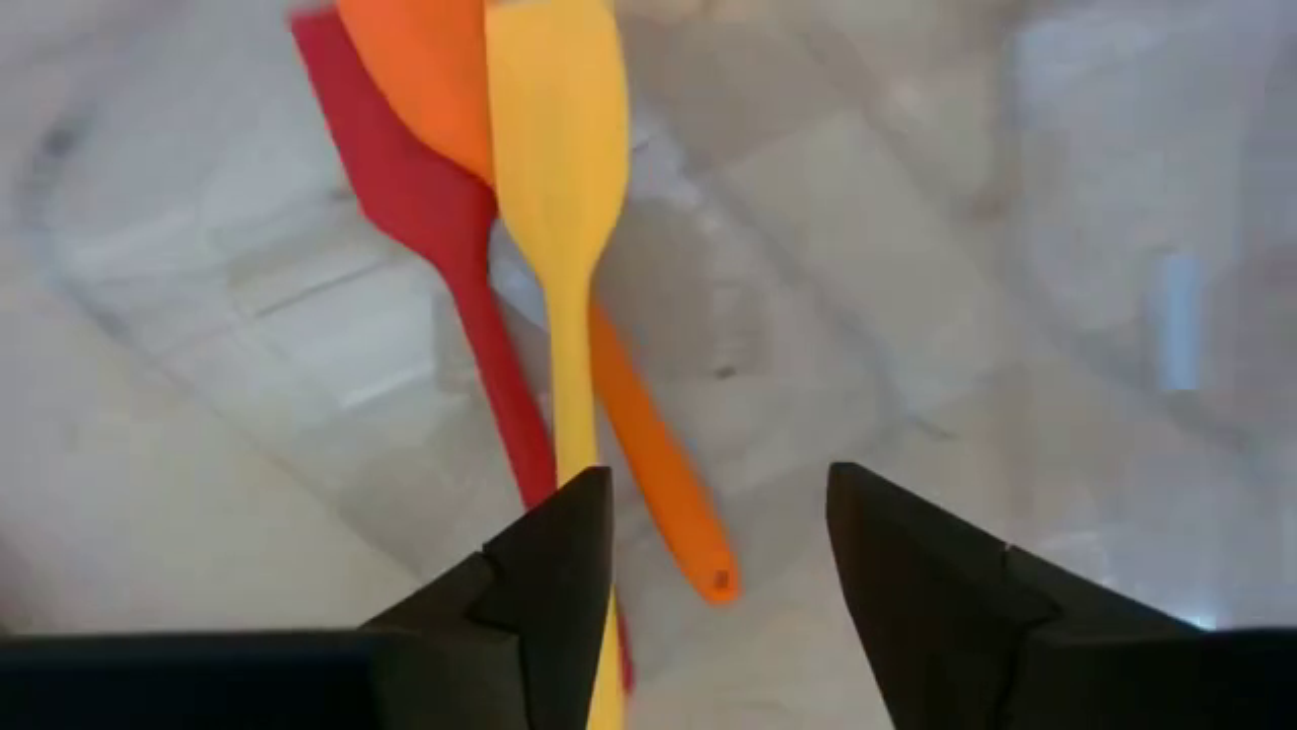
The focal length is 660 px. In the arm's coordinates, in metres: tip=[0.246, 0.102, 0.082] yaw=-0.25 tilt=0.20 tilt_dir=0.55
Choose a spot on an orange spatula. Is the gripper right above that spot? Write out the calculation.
Orange spatula: pixel (649, 467)
Where the gripper would land: (648, 379)
Gap right in the picture ≈ 0.000 m
Gap up in the picture ≈ -0.024 m
Picture right, in the arm's axes = (cos(yaw), sin(yaw)) = (cos(-0.25), sin(-0.25)) = (0.969, -0.247)
Picture up, in the arm's axes = (-sin(yaw), cos(yaw)) = (0.247, 0.969)
Move = gap right × picture right + gap up × picture up = 0.000 × (0.969, -0.247) + (-0.024) × (0.247, 0.969) = (-0.006, -0.023) m
Goal = tip + move = (0.246, 0.102) + (-0.006, -0.023) = (0.240, 0.079) m
Distance to move = √((-0.006)² + (-0.023)²) = 0.024 m
Lined up (within 0.02 m)? 0.024 ≥ 0.02, so no
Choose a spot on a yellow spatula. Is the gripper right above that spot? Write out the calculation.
Yellow spatula: pixel (554, 193)
Where the gripper would land: (648, 379)
Gap right in the picture ≈ -0.025 m
Gap up in the picture ≈ 0.050 m
Picture right, in the arm's axes = (cos(yaw), sin(yaw)) = (cos(-0.25), sin(-0.25)) = (0.969, -0.247)
Picture up, in the arm's axes = (-sin(yaw), cos(yaw)) = (0.247, 0.969)
Move = gap right × picture right + gap up × picture up = -0.025 × (0.969, -0.247) + 0.050 × (0.247, 0.969) = (-0.012, 0.055) m
Goal = tip + move = (0.246, 0.102) + (-0.012, 0.055) = (0.234, 0.157) m
Distance to move = √((-0.012)² + 0.055²) = 0.056 m
Lined up (within 0.02 m)? 0.056 ≥ 0.02, so no
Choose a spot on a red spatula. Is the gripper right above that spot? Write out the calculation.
Red spatula: pixel (436, 224)
Where the gripper would land: (648, 379)
Gap right in the picture ≈ -0.056 m
Gap up in the picture ≈ 0.045 m
Picture right, in the arm's axes = (cos(yaw), sin(yaw)) = (cos(-0.25), sin(-0.25)) = (0.969, -0.247)
Picture up, in the arm's axes = (-sin(yaw), cos(yaw)) = (0.247, 0.969)
Move = gap right × picture right + gap up × picture up = -0.056 × (0.969, -0.247) + 0.045 × (0.247, 0.969) = (-0.043, 0.057) m
Goal = tip + move = (0.246, 0.102) + (-0.043, 0.057) = (0.203, 0.159) m
Distance to move = √((-0.043)² + 0.057²) = 0.071 m
Lined up (within 0.02 m)? 0.071 ≥ 0.02, so no
